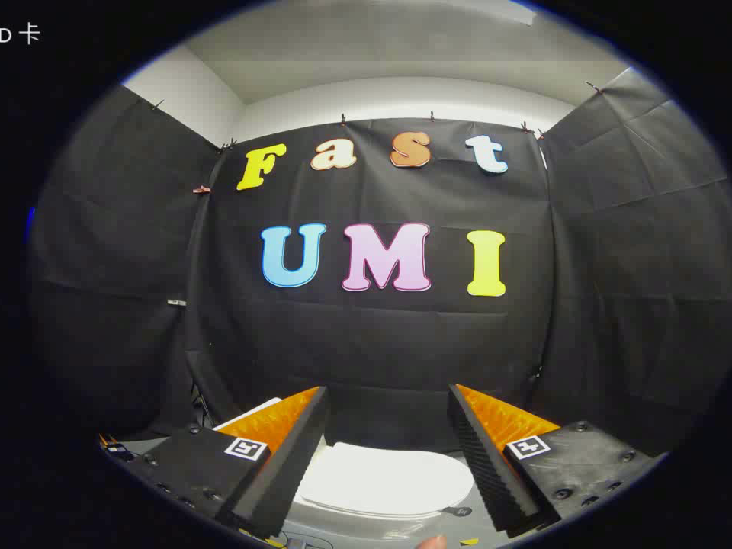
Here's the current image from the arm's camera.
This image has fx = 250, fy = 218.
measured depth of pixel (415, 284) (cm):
94
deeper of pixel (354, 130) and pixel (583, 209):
pixel (354, 130)
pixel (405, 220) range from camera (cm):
101
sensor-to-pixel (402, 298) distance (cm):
94
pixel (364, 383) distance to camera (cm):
90
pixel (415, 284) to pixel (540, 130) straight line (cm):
129
